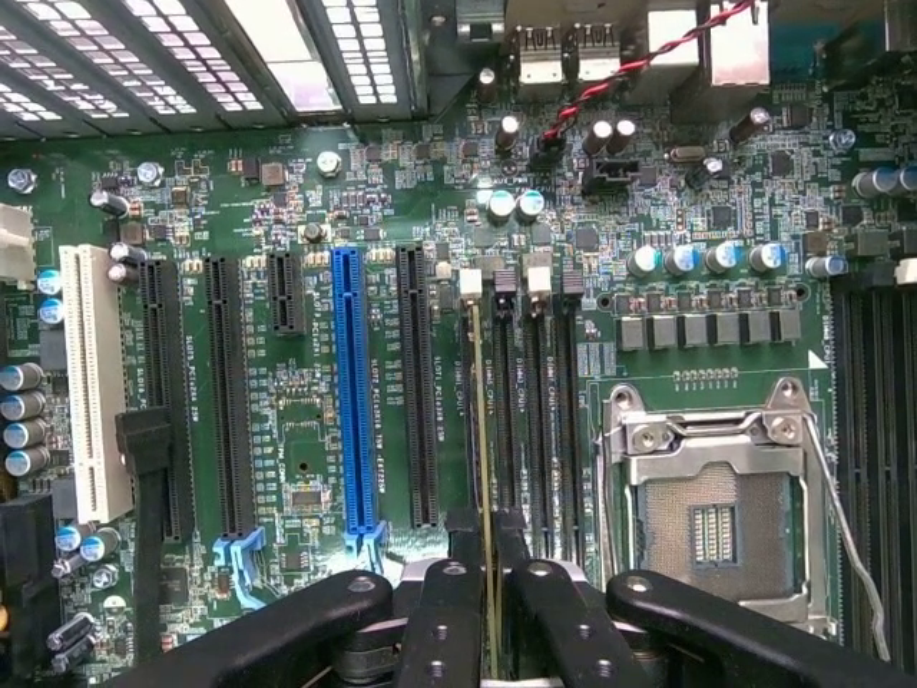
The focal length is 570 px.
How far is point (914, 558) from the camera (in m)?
0.188
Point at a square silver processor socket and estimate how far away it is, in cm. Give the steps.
Location: (714, 528)
Edges: (626, 513), (818, 499)
Span in the image = sqrt((818 - 626)^2 + (513 - 499)^2) = 193 px
Actual span ≈ 6.5 cm
Distance = focal length * actual span / span in the image = 570 * 6.5 / 193 = 19.2 cm
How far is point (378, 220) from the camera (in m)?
0.186
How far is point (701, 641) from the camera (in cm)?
8.8
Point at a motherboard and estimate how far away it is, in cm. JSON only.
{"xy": [301, 459], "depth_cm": 18.8}
